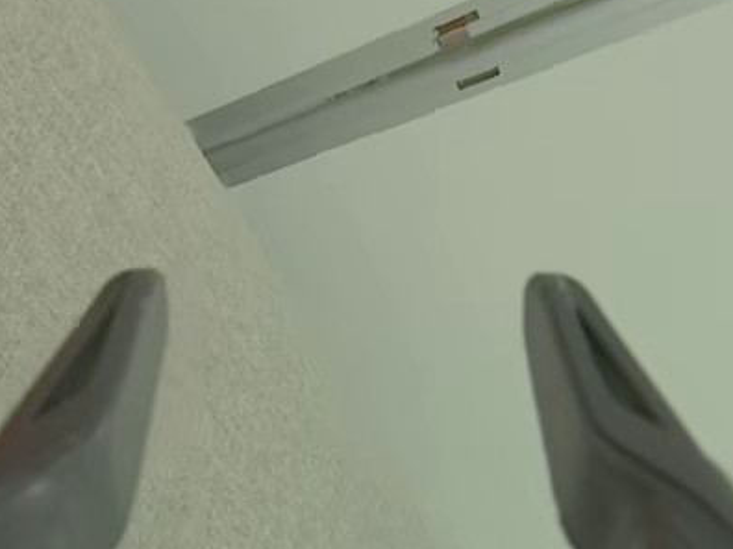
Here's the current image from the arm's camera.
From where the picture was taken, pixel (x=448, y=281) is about 34.3 inches away.
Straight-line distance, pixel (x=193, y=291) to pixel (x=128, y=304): 11.5 inches.
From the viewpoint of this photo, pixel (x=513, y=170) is 31.6 inches away.
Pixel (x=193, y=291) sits 15.2 inches from the camera.
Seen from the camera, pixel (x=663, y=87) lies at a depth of 29.7 inches.
